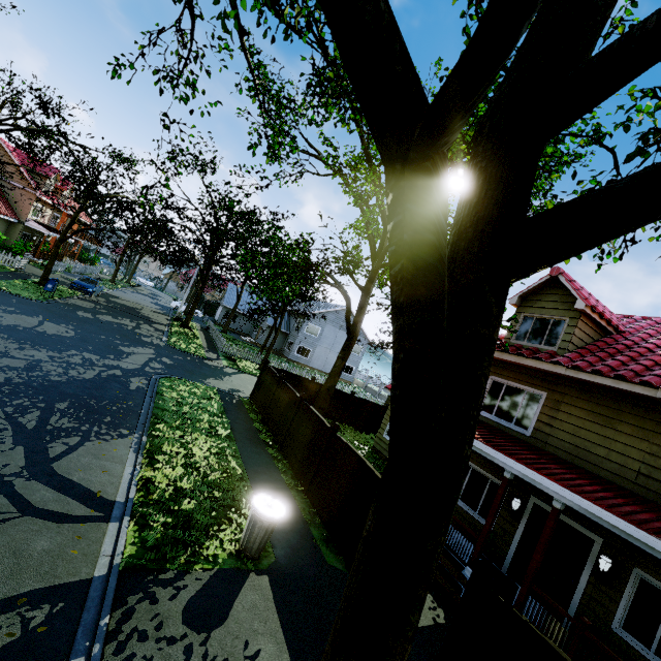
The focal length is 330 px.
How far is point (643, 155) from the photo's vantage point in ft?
16.2

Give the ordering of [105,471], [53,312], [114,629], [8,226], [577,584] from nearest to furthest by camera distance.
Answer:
[114,629] < [105,471] < [577,584] < [53,312] < [8,226]

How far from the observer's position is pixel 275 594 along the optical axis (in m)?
5.79

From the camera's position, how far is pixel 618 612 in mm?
7035

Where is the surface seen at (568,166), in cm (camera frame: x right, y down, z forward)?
(590, -406, 820)

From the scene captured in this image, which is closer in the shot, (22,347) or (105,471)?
(105,471)

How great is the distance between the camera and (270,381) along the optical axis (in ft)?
52.1

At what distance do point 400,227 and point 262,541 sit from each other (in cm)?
675

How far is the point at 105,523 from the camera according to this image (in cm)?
595

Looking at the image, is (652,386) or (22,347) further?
(22,347)

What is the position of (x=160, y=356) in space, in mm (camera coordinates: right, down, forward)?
(-9631, 1493, 18734)

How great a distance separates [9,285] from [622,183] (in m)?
27.8

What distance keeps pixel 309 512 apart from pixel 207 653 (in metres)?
4.60

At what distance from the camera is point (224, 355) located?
27.5 meters

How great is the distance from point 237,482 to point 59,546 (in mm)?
3769

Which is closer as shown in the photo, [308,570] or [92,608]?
[92,608]

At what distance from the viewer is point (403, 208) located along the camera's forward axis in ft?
5.63

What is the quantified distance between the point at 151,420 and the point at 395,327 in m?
10.7

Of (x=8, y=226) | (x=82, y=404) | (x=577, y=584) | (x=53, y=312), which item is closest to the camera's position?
(x=577, y=584)

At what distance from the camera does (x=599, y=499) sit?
6695 mm

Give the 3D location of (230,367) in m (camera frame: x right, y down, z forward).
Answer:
(-7.28, 2.68, 24.14)

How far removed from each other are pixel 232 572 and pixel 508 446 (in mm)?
7358

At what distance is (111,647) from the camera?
4.11 meters
